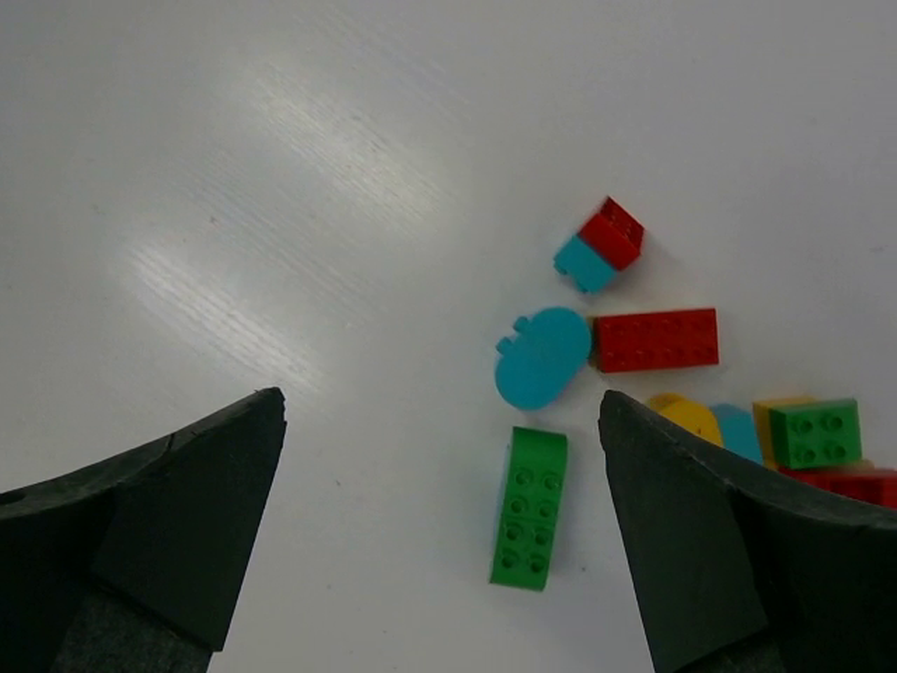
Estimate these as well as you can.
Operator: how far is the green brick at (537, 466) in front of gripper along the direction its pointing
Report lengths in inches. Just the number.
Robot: 2.3
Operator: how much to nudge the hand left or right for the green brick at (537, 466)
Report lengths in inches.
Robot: right: 1.9
